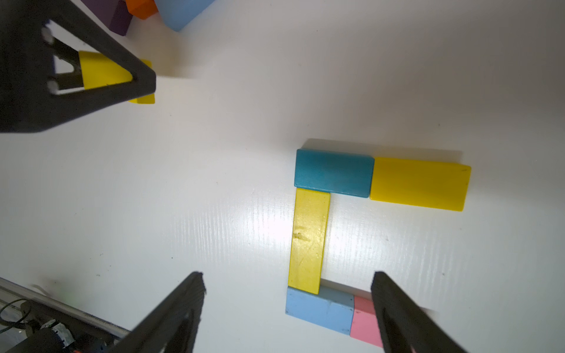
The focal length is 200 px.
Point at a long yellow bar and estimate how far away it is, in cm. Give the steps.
Pixel: (309, 241)
Edges: (303, 290), (313, 190)
Size in pixels = √((313 - 303)² + (290 - 190)²) = 100 px
Physical size ≈ 8.8 cm
Depth = focal length × physical size / size in pixels = 200 × 8.8 / 100 = 17.6 cm
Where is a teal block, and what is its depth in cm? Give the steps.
Pixel: (333, 172)
Edges: (295, 167), (372, 177)
Size in pixels = √((372 - 295)² + (177 - 167)²) = 78 px
Physical size ≈ 5.8 cm
Depth = focal length × physical size / size in pixels = 200 × 5.8 / 78 = 14.9 cm
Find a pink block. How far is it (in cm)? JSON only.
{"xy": [366, 321], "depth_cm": 16.7}
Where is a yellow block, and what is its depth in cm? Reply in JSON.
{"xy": [419, 183], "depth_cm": 14.0}
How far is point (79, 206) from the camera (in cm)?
25.7
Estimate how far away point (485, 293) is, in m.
0.152
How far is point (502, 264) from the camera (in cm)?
14.6
